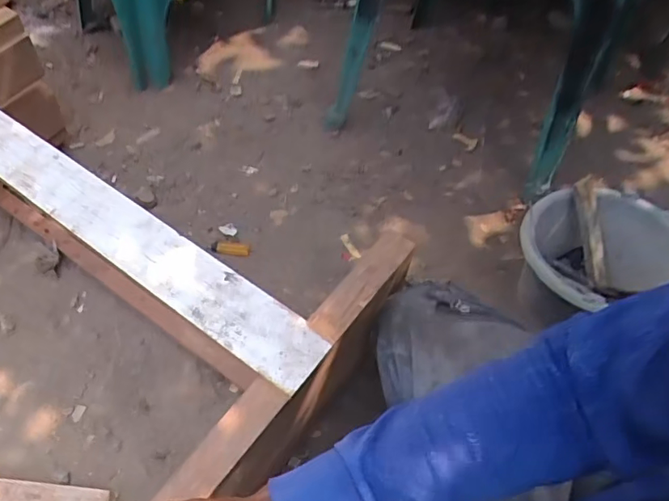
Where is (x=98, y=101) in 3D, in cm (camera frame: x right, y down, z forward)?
(-55.8, -35.1, 121.2)

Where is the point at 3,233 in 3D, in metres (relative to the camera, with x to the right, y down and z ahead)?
(-0.667, -0.036, 0.983)

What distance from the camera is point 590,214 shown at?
3.120 feet

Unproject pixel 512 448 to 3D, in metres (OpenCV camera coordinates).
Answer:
(0.116, 0.134, 0.371)

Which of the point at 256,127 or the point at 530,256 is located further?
the point at 256,127

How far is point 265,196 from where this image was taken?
1.105m

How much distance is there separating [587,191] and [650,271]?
188 mm

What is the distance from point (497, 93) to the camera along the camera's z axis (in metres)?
1.307

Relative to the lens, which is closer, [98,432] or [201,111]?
[98,432]

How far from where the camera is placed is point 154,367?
0.880 meters

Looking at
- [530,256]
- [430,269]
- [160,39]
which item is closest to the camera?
[530,256]

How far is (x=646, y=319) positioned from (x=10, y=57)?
1016 millimetres

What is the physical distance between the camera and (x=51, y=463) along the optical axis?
2.385 feet

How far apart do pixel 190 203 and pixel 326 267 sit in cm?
30.8

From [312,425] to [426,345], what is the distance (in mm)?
262

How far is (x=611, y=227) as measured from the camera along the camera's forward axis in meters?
0.961

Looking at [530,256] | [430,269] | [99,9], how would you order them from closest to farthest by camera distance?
[530,256] → [430,269] → [99,9]

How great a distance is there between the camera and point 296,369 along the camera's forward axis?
594mm

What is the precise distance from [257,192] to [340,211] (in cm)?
17.6

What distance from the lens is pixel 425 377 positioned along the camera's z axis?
659 millimetres

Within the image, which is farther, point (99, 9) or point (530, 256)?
point (99, 9)

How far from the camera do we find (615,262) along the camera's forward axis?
0.983m

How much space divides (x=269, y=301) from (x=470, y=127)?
0.773 metres
